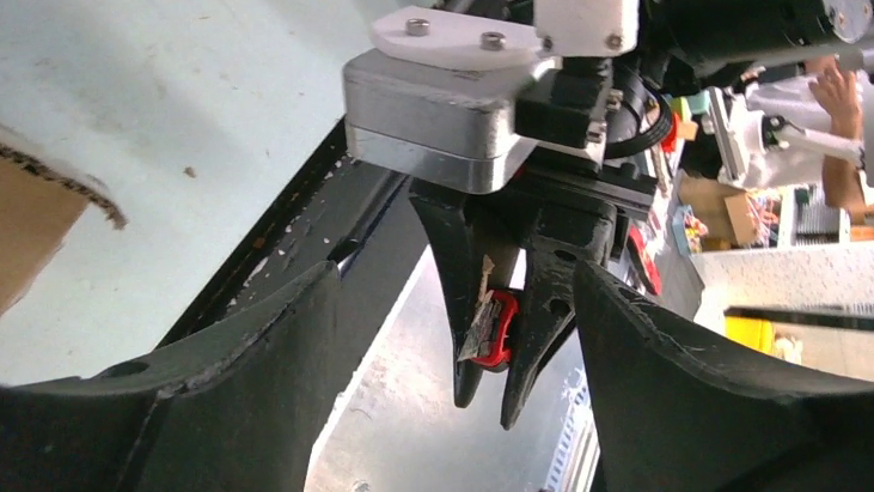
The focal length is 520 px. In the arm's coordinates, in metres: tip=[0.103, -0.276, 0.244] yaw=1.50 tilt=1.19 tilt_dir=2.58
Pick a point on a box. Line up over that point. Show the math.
Box: at (23, 193)
Spot straight below the gripper: (153, 257)
Gap right in the picture ≈ -0.080 m
Gap up in the picture ≈ 0.024 m
Picture right, in the arm's axes = (cos(yaw), sin(yaw)) = (cos(1.50), sin(1.50)) = (0.071, 0.997)
Picture up, in the arm's axes = (-sin(yaw), cos(yaw)) = (-0.997, 0.071)
Move = gap right × picture right + gap up × picture up = -0.080 × (0.071, 0.997) + 0.024 × (-0.997, 0.071) = (-0.030, -0.078) m
Target = tip + move = (0.103, -0.276) + (-0.030, -0.078) = (0.073, -0.354) m
Distance to move = √((-0.030)² + (-0.078)²) = 0.084 m
Already lined up (within 0.02 m)? 0.084 ≥ 0.02, so no
